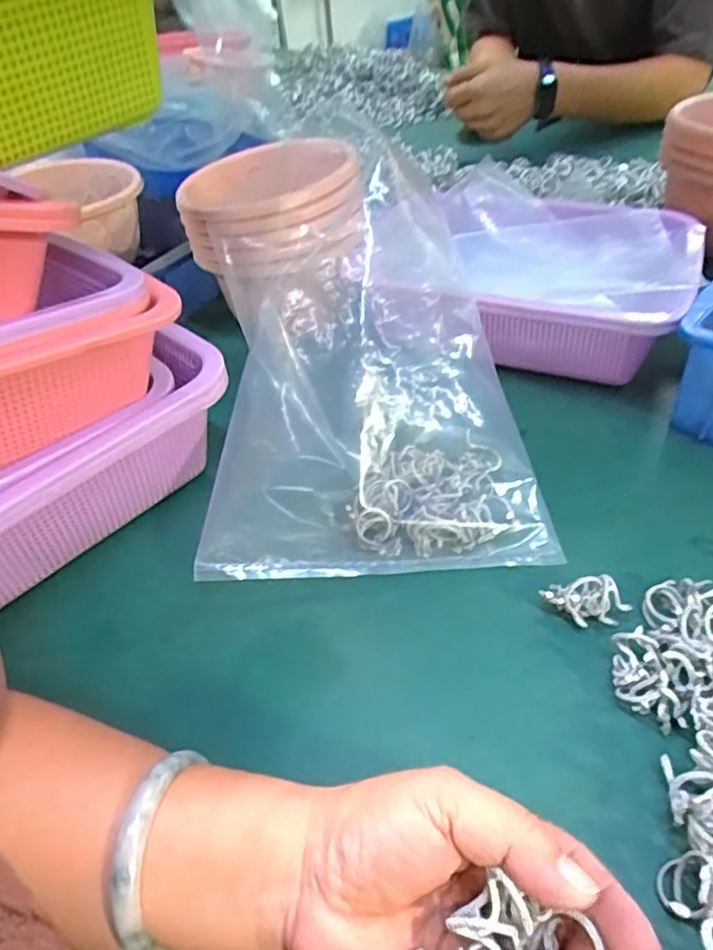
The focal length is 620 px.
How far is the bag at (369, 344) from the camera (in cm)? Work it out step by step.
Opposite edges: (331, 106), (331, 576)
Actual size ≈ 34.2 cm
Apparent size = 576 - 106 = 470 px
Depth = focal length × actual size / apparent size = 620 × 34.2 / 470 = 45.1 cm
